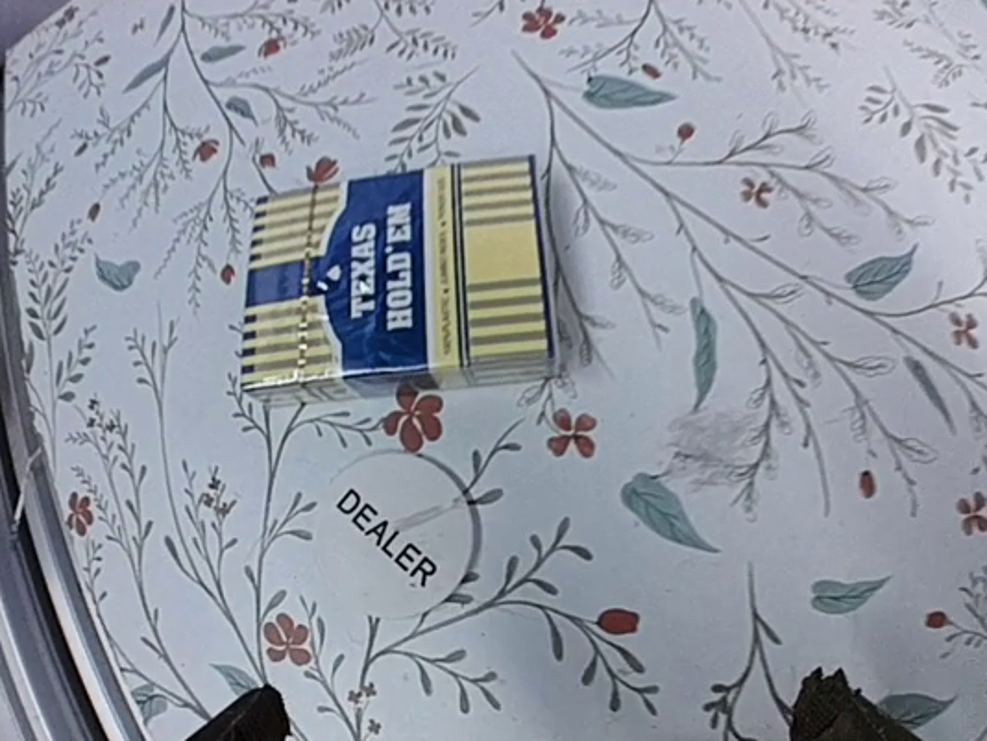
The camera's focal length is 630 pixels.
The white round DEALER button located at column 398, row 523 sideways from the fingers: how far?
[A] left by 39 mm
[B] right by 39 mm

A

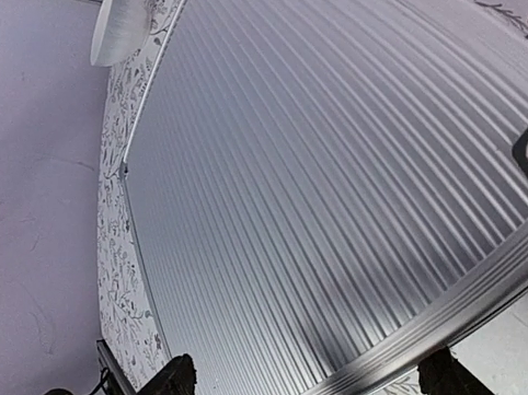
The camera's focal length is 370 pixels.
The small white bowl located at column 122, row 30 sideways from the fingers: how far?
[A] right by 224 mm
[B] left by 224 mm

B

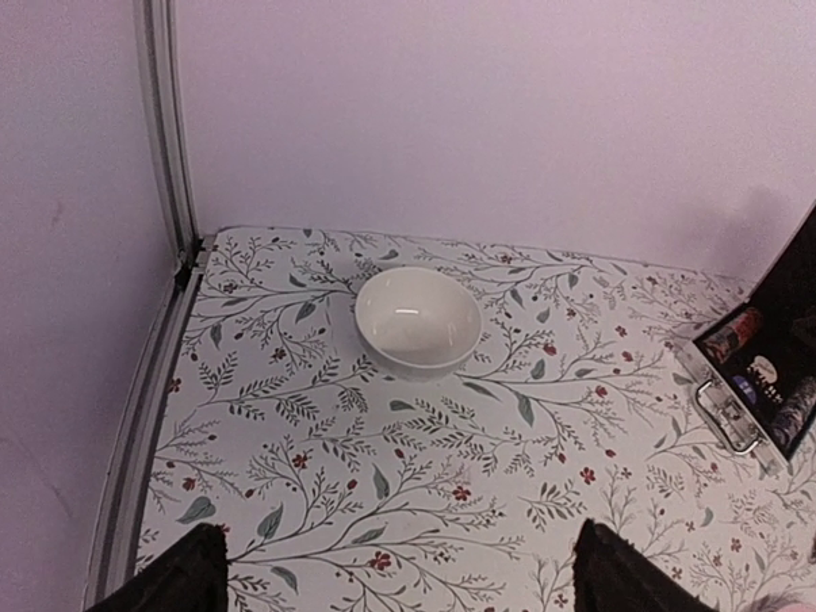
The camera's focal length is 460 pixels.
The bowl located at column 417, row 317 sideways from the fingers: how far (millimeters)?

right by 16 mm

